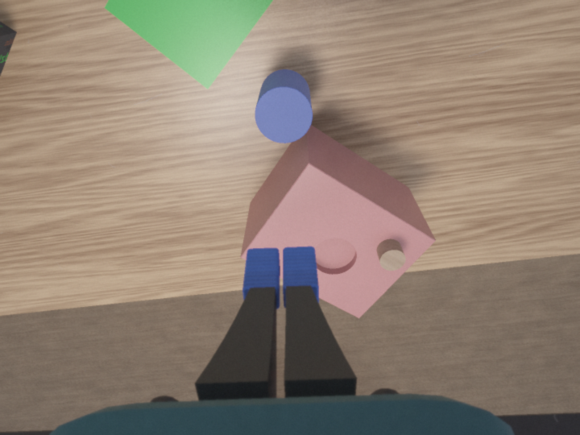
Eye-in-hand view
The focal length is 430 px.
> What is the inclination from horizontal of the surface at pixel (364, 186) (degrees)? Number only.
90
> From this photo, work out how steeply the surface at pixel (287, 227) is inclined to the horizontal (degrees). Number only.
0
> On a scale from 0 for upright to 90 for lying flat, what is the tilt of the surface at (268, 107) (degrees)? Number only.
90
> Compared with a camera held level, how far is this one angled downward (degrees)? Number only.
59
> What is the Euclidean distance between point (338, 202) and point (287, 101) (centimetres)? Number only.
6.6
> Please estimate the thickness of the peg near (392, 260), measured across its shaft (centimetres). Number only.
1.5
